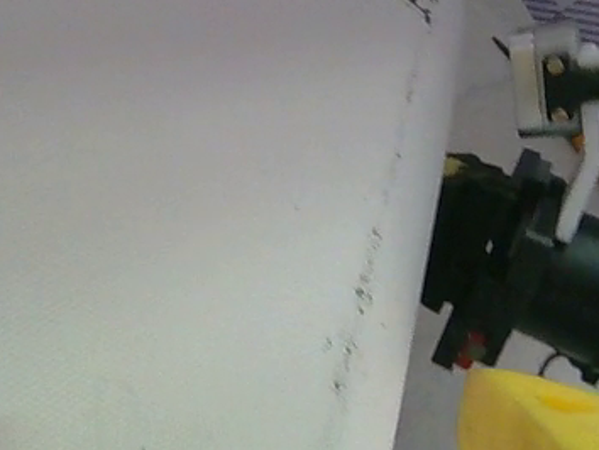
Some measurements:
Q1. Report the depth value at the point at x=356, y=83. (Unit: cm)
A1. About 16.3 centimeters

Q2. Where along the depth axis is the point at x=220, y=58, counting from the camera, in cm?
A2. About 14.3 centimeters

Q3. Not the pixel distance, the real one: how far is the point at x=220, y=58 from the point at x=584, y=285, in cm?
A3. About 18.3 centimeters

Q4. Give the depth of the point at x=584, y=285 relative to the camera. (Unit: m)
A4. About 0.266 meters

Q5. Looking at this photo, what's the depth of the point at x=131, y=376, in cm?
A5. About 11.1 centimeters

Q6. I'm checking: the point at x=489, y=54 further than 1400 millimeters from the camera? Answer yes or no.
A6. No

